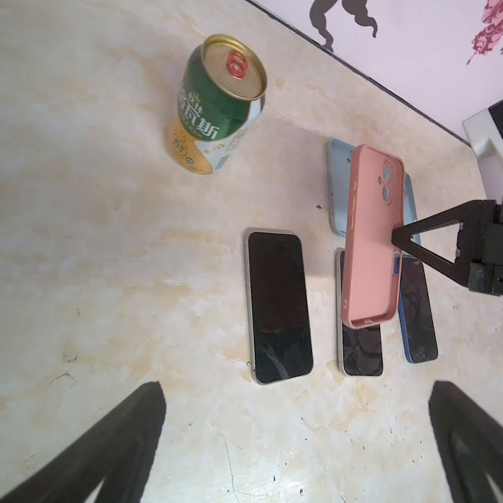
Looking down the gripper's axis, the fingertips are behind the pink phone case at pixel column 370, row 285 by 15.5 centimeters.
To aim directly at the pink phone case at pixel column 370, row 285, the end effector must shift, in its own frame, down.
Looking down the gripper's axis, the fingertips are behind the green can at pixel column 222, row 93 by 17.1 centimeters.
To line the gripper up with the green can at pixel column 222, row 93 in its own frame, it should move 5.3 centimeters left and 8.5 centimeters up.
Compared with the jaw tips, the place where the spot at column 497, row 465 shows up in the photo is lower.
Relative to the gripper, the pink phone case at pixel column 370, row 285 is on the right.
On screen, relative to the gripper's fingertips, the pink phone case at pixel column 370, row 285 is higher.
